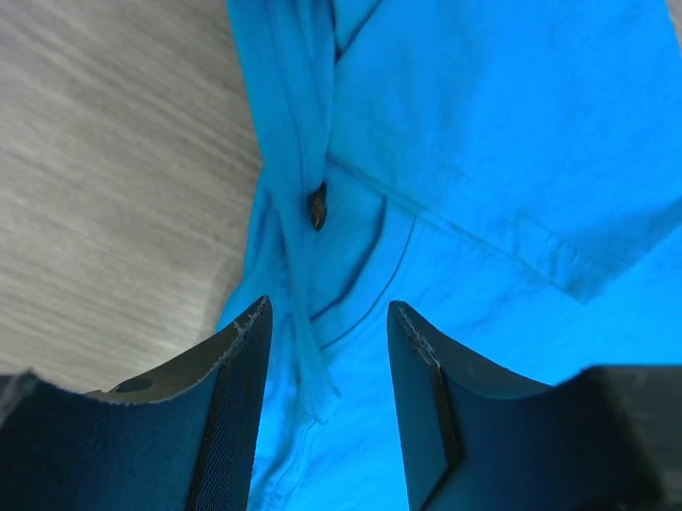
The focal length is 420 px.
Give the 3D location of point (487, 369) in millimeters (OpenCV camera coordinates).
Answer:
(30, 23, 85)

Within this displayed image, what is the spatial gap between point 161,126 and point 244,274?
63mm

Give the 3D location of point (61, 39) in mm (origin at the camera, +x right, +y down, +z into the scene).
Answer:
(-88, -69, 130)

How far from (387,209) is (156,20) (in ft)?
0.344

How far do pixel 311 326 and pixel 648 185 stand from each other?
0.173 meters

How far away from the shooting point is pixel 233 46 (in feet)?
0.467

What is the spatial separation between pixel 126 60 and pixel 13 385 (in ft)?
0.441

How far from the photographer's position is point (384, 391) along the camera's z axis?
209 mm

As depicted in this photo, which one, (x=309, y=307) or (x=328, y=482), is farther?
(x=328, y=482)

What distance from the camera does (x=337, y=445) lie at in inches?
8.42

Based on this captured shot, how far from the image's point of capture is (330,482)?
222 mm

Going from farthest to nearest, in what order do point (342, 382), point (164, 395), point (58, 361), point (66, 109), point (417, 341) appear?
point (342, 382) → point (58, 361) → point (66, 109) → point (417, 341) → point (164, 395)

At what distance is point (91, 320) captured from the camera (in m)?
0.162

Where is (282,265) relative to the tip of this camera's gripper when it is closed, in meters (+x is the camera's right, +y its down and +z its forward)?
(-0.021, -0.015, 0.022)

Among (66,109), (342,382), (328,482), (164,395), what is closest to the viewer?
(164,395)

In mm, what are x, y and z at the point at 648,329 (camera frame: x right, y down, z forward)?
(175, 41, 237)

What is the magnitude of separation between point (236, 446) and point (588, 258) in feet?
0.606

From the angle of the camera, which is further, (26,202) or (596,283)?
(596,283)

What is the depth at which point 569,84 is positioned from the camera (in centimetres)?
17.2

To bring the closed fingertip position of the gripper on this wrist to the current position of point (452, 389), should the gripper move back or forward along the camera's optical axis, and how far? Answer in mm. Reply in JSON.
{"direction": "back", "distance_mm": 76}

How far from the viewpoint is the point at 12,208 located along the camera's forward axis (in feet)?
0.467

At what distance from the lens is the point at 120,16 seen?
132 millimetres

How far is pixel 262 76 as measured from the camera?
0.145 metres

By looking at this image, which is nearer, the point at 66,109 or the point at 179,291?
the point at 66,109

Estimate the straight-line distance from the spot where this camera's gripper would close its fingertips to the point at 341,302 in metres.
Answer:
0.035

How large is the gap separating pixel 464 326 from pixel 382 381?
0.049 meters

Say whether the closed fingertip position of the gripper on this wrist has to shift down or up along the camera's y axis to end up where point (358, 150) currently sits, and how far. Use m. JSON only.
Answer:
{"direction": "up", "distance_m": 0.060}
